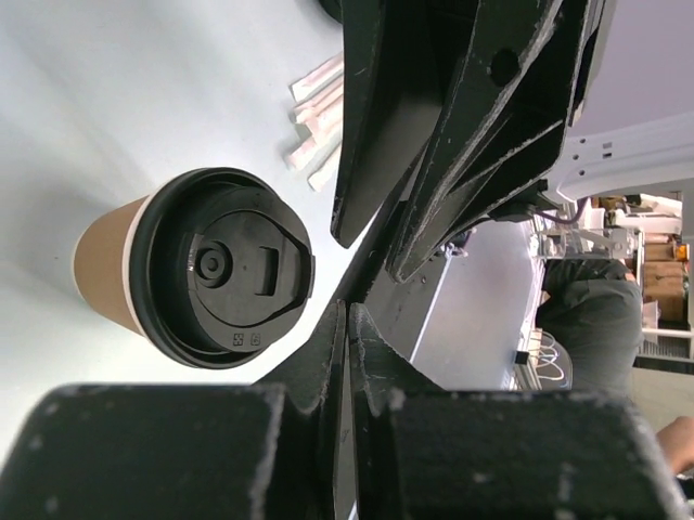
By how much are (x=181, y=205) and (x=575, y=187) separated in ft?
1.35

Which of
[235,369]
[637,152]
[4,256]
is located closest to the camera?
[4,256]

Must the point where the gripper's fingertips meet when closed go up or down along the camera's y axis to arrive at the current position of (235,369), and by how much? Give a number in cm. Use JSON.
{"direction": "down", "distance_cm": 5.9}

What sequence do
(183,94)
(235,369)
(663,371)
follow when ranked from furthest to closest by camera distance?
(663,371) → (235,369) → (183,94)

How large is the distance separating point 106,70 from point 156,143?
0.04 m

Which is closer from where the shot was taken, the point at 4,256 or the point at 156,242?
the point at 156,242

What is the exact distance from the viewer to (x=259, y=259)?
185 millimetres

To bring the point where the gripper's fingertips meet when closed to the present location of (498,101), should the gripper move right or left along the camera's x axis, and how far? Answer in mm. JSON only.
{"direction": "right", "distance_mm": 43}

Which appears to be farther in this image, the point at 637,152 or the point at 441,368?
the point at 441,368

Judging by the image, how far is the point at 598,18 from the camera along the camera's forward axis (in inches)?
4.96

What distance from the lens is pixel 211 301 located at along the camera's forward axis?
0.16m

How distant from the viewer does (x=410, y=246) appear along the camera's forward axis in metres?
0.15

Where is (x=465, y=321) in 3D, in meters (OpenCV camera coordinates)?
(0.176, 0.089, 0.649)

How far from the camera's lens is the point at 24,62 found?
8.08 inches

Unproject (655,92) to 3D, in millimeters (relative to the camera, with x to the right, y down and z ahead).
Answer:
(462, -259, 635)

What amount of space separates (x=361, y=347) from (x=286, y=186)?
0.27m

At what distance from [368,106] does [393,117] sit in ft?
0.04

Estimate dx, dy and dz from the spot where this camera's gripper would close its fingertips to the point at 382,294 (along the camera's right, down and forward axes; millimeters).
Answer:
(36, 16, 307)

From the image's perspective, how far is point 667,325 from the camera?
3.84m

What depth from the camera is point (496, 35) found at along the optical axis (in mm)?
110

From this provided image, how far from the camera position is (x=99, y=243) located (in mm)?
195

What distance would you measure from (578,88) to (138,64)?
0.24 m

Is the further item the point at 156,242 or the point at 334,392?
the point at 156,242

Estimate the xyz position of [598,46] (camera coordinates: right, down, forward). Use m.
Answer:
(0.083, -0.073, 0.140)

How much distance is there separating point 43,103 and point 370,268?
12.25 inches

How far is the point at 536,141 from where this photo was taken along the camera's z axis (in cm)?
16.2

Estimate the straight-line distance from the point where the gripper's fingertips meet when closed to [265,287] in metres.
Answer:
0.05
